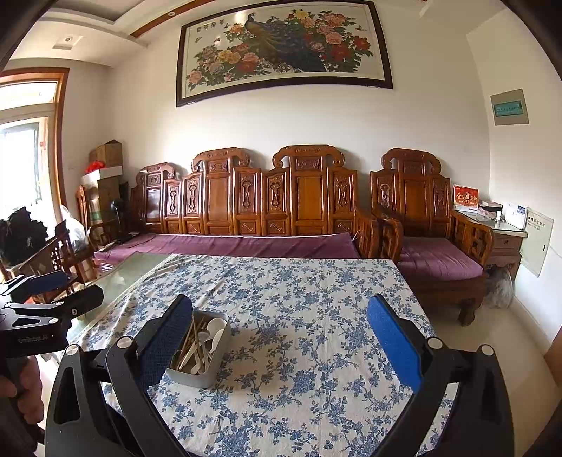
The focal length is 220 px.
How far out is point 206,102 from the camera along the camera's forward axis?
4.828 feet

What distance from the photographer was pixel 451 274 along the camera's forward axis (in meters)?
0.851

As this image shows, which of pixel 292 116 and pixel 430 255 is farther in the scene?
pixel 292 116

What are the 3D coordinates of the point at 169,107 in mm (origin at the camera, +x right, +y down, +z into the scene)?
(-1001, -1177, 1523)

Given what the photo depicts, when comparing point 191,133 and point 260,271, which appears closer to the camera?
point 260,271

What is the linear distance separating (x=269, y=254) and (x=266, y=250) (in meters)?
0.071

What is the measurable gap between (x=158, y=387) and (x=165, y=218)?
1674mm

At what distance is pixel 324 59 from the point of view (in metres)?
1.196

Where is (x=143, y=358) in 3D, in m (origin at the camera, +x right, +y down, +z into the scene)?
(-0.054, 0.048, 0.063)

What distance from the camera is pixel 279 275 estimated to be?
31.71 inches

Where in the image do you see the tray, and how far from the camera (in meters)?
[198,378], 0.336 meters

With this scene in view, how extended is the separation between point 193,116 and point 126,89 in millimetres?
1109

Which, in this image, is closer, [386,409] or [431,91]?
[386,409]

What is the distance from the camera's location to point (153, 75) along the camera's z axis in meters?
1.419

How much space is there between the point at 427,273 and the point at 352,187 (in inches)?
31.40

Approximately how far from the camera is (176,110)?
1.526 metres

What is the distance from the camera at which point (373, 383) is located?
34.2 centimetres

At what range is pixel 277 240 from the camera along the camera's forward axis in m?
1.438
